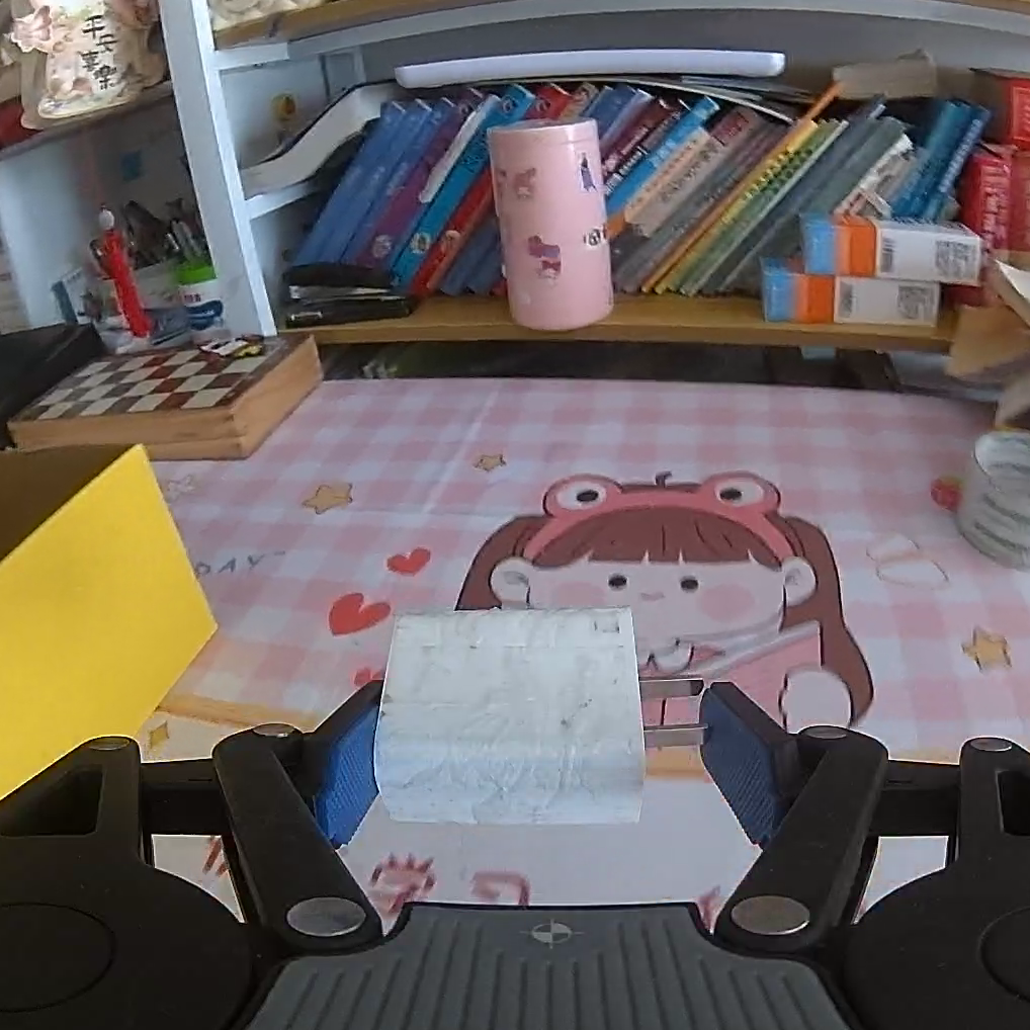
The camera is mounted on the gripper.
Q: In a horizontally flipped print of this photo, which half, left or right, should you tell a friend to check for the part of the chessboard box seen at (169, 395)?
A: right
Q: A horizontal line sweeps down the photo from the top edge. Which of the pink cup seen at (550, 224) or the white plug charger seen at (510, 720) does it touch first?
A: the pink cup
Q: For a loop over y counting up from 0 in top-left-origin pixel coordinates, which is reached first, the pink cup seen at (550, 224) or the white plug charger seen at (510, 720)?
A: the pink cup
